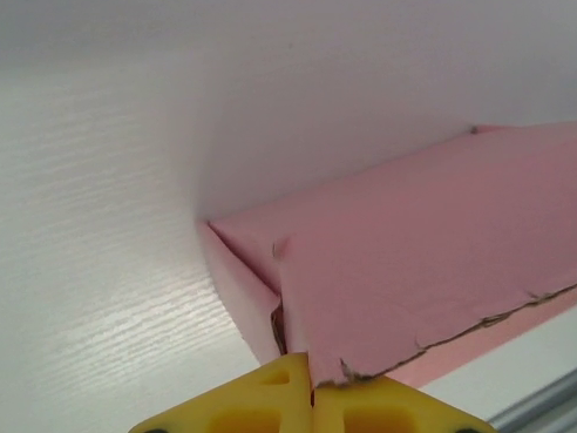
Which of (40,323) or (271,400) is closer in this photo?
(271,400)

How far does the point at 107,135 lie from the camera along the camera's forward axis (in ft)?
0.573

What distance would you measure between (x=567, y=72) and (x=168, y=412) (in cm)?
27.6

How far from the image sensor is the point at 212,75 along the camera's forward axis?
0.183 m

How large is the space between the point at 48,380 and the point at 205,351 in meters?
0.065

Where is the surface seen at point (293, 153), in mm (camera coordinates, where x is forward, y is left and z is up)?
(205, -2, 28)

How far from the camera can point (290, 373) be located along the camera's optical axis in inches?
3.24

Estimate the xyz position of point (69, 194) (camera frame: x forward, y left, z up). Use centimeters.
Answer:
(17.5, 8.3, 0.9)

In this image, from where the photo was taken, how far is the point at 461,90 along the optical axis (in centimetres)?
23.0

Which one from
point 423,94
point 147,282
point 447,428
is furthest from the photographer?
point 423,94

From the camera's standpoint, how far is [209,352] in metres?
0.215

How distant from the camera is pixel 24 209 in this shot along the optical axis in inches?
6.71

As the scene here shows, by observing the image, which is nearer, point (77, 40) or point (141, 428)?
point (141, 428)

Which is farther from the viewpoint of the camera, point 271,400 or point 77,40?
point 77,40

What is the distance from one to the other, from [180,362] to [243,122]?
11.1 cm

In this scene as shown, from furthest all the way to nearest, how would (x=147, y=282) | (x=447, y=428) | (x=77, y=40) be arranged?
1. (x=147, y=282)
2. (x=77, y=40)
3. (x=447, y=428)

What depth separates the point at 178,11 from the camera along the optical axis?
173 millimetres

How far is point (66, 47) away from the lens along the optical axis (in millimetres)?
162

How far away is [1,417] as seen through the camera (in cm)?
18.7

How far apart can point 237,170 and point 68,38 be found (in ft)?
0.261

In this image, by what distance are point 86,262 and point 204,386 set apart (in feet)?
0.270

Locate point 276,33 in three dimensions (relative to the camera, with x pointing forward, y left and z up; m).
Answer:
(0.188, 0.005, 0.075)

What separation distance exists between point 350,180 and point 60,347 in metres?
0.142
